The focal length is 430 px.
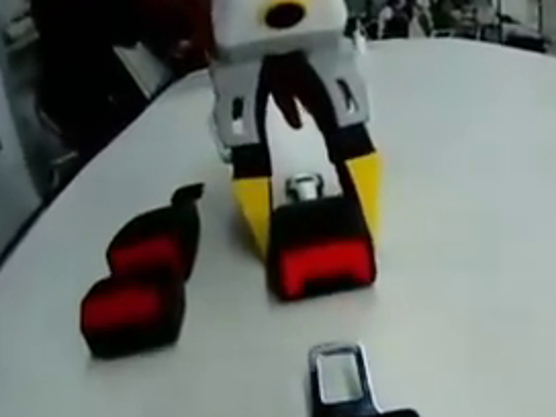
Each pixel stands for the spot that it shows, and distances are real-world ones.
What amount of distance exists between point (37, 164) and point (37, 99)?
1228mm

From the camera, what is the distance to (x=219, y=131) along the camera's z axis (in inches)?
9.89

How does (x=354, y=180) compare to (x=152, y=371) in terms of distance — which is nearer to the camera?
(x=152, y=371)

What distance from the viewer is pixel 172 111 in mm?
826

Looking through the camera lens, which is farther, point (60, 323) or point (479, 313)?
point (60, 323)

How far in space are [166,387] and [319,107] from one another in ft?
0.60

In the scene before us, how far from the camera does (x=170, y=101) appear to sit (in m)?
0.99

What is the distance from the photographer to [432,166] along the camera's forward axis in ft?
1.11

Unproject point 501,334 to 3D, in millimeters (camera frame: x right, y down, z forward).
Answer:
(95, 51, 159)

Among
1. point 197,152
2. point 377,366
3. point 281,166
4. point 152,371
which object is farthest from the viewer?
point 197,152

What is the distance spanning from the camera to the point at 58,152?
182.9 centimetres

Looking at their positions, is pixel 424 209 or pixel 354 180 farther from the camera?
pixel 424 209

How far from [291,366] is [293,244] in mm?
57

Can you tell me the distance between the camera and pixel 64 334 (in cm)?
22.5

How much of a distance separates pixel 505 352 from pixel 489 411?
32 millimetres

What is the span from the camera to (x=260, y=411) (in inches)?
5.89

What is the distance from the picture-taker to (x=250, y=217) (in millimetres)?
238

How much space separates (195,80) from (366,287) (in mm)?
1165

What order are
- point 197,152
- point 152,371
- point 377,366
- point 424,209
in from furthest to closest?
point 197,152 > point 424,209 > point 152,371 > point 377,366

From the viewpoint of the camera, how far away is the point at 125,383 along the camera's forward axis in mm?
179

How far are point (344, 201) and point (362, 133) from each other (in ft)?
0.15

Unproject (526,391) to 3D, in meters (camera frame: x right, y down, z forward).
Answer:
(0.092, 0.065, 0.130)

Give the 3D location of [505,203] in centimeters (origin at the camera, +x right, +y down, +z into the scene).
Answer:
(15.2, -0.9, 26.4)
